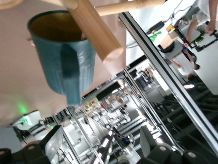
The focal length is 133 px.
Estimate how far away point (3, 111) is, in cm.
78.8
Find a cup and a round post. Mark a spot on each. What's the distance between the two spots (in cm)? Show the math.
Cup: at (65, 54), depth ~ 13.5 cm
Round post: at (97, 32), depth ~ 12.2 cm
Difference in the image plane ~ 3.8 cm
Depth difference = 13.5 - 12.2 = 1.3 cm
Distance = sqrt(difference in the image plane**2 + depth difference**2) = sqrt(3.8**2 + 1.3**2) = 4.0 cm
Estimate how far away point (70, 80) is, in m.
0.144
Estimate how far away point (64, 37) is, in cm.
17.1
